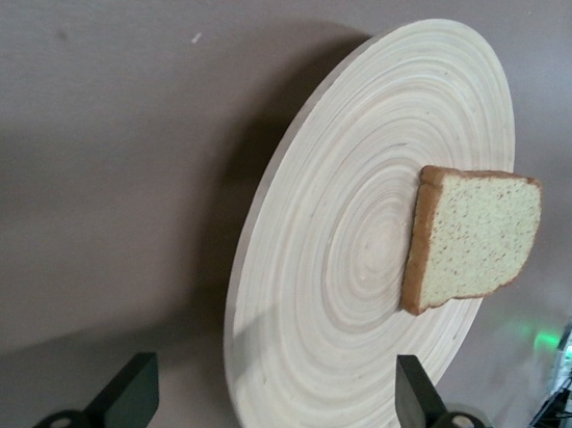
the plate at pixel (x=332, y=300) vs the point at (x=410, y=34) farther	The plate at pixel (x=332, y=300)
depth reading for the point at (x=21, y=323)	15cm
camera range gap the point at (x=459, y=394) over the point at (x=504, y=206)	23cm
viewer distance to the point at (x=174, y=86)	17cm
